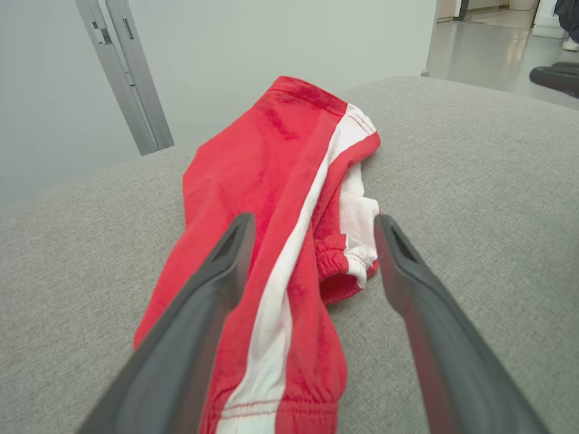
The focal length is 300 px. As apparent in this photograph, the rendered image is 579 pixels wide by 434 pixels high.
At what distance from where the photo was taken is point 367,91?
0.52 meters

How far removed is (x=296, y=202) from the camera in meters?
0.18

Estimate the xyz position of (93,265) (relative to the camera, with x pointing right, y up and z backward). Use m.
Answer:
(-0.145, -0.036, -0.225)

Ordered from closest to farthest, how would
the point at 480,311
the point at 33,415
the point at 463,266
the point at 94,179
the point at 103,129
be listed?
the point at 33,415
the point at 480,311
the point at 463,266
the point at 94,179
the point at 103,129

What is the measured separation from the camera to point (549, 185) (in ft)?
0.88

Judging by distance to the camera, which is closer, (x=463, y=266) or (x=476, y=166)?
(x=463, y=266)

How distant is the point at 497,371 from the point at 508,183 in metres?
0.28

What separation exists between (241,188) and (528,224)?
0.24 m

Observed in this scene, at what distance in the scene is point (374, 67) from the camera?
0.93m

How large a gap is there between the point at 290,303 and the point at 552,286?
0.626ft

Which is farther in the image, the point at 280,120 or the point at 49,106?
the point at 49,106

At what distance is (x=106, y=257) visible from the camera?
0.755 feet

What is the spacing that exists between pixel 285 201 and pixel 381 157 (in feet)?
0.56

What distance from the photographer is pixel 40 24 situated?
18.49 inches

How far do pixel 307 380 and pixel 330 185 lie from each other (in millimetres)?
135

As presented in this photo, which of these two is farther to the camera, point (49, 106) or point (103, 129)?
point (103, 129)

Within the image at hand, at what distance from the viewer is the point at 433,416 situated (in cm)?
6.0

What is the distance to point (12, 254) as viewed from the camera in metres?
0.25

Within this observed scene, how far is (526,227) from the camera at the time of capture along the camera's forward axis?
22.9 centimetres

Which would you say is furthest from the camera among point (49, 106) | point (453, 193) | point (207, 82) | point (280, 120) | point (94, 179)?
point (207, 82)

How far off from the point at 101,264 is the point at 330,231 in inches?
6.76

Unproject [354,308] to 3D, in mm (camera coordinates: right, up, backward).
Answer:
(41, -57, -183)

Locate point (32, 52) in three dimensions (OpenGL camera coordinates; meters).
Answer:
(-0.428, 0.275, -0.482)
